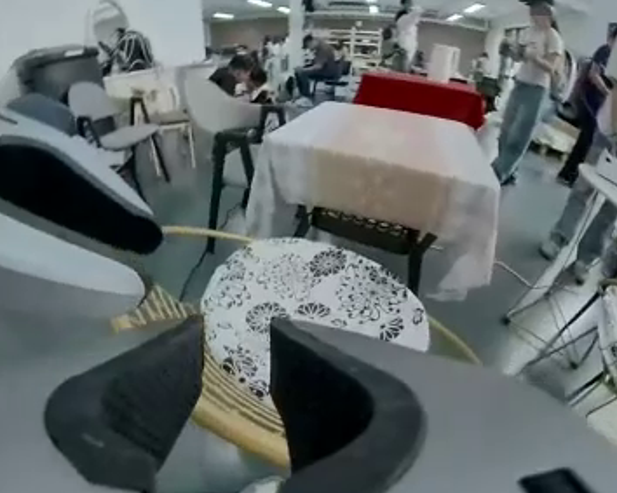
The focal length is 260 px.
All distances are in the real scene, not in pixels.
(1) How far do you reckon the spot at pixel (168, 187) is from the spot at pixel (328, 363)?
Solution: approx 2.10 meters
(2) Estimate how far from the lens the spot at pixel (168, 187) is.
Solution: It's roughly 1.81 meters from the lens.
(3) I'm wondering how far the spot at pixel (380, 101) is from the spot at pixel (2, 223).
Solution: 1.79 meters
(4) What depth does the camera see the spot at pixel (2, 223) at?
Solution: It's 0.05 meters away.
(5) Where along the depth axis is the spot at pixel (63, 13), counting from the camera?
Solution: I'd say 1.01 meters.
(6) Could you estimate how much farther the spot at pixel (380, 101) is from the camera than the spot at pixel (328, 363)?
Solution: 1.42 meters more distance.
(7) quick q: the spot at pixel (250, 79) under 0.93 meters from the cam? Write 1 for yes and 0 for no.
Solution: 0
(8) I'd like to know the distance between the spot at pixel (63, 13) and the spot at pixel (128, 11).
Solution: Approximately 0.82 meters.
